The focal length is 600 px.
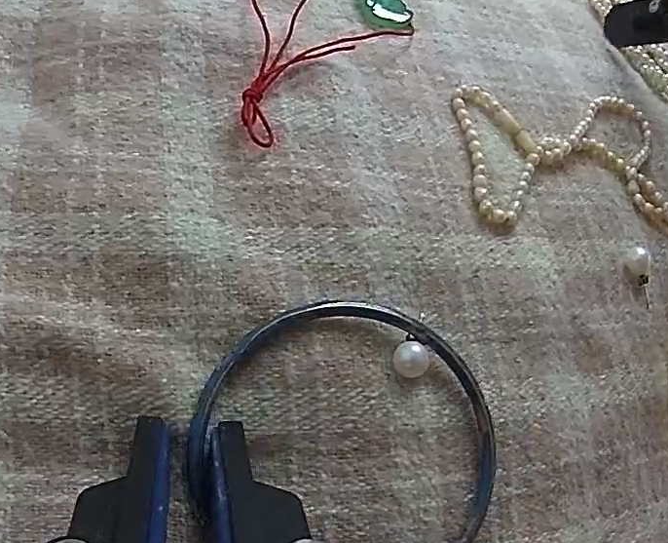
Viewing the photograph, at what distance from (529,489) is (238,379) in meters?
0.077

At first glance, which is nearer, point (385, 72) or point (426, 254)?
point (426, 254)

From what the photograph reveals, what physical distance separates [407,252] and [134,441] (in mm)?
81

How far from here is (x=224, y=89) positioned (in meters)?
0.156

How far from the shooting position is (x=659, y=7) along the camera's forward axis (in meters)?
0.187

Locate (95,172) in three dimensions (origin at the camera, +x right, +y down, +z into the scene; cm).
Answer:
(-5.6, -2.4, 13.4)

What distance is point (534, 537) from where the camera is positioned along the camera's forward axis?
0.430ft

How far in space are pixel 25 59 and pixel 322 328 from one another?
107 mm

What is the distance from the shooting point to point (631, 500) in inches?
5.64

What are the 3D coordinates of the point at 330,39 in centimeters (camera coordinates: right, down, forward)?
(0.1, -7.1, 17.7)

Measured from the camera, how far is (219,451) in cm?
10.6

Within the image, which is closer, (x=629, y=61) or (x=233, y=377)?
(x=233, y=377)

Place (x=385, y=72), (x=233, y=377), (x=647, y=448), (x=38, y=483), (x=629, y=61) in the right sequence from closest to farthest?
1. (x=38, y=483)
2. (x=233, y=377)
3. (x=647, y=448)
4. (x=385, y=72)
5. (x=629, y=61)

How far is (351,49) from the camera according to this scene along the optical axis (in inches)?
6.75

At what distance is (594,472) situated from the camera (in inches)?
5.63

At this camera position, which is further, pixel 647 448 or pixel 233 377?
pixel 647 448

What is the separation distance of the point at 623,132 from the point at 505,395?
123 mm

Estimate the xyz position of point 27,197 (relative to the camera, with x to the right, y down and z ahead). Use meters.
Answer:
(-0.070, -0.018, 0.126)

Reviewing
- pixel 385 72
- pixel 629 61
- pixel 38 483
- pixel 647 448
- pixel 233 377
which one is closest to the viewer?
pixel 38 483

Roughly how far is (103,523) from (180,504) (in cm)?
3.0

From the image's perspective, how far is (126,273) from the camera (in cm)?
12.6

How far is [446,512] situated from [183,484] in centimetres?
5.9

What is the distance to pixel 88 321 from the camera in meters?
0.118
